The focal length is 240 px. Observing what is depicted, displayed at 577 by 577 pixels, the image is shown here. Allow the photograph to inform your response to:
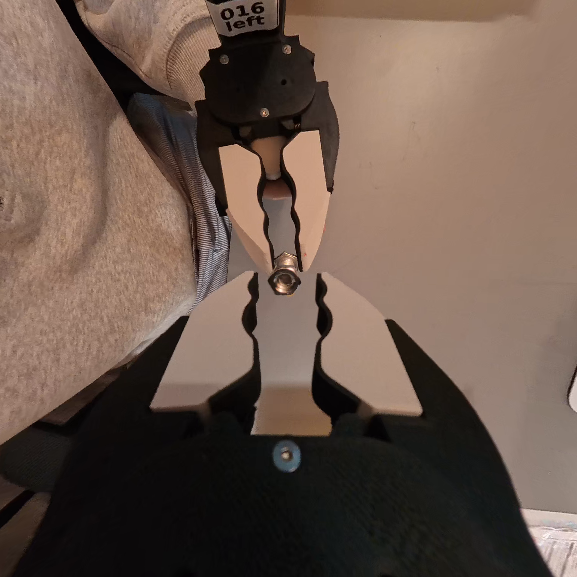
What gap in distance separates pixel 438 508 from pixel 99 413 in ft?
0.254

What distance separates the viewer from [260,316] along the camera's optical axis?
329mm

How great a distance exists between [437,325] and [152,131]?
1.566 feet

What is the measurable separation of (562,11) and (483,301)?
32.0 centimetres

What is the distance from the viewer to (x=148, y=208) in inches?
11.37

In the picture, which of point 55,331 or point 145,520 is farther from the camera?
point 55,331

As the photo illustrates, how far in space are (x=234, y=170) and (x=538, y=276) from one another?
0.387m

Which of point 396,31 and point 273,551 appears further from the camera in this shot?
point 396,31

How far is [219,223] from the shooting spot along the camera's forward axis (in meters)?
0.394

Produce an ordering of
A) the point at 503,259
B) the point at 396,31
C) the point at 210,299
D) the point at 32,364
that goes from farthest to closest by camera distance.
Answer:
1. the point at 503,259
2. the point at 396,31
3. the point at 32,364
4. the point at 210,299

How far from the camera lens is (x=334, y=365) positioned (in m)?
0.076

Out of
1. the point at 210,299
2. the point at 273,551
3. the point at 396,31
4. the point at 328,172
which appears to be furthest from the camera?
the point at 396,31

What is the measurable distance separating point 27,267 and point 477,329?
0.490 metres

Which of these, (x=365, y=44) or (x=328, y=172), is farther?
(x=365, y=44)

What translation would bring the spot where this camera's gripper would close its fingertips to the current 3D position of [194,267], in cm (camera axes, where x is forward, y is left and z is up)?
(16.3, 12.0, 2.0)

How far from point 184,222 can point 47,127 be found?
0.444 feet

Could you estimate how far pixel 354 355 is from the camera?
0.079 metres

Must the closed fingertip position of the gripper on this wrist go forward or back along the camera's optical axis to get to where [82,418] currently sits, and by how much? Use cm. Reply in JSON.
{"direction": "forward", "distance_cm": 22.9}

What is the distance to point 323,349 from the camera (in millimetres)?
81

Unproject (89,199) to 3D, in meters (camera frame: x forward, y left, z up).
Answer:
(0.234, 0.192, 0.086)

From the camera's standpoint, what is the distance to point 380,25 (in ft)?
0.877

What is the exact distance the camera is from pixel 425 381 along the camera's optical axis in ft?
0.234

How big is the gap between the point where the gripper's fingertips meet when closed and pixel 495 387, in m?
0.370

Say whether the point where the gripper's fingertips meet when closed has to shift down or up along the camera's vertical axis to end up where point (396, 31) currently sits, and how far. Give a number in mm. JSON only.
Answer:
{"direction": "up", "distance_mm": 277}

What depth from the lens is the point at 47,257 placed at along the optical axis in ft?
0.707

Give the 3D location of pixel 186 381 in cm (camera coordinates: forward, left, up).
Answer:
(6.9, 2.9, -2.7)

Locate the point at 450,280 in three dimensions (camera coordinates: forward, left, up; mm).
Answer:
(311, -209, 11)
